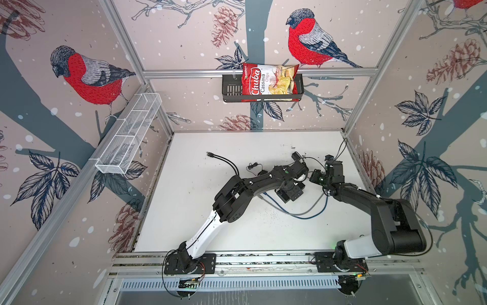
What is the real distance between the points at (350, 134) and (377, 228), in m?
0.938
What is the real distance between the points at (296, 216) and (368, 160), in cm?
56.2
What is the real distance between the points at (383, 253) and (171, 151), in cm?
110.8
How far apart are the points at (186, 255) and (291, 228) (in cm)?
45.6
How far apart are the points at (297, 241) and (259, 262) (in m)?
0.185
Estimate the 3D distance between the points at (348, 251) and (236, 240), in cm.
44.9
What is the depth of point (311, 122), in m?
1.254
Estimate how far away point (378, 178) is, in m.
0.980
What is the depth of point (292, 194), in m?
0.856
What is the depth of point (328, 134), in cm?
124.9
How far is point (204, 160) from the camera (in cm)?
109.9
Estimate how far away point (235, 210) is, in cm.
55.7
